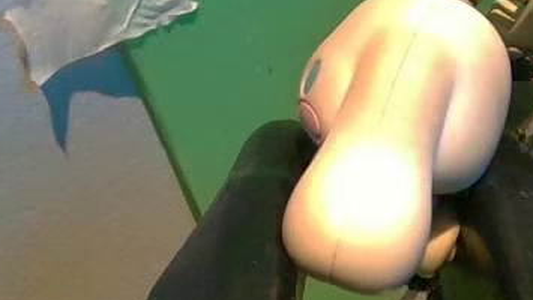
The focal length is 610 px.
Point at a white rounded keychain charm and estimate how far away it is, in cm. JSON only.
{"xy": [403, 137], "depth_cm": 6.9}
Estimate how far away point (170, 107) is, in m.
0.228
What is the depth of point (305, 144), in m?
0.092
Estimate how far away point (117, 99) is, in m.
0.214
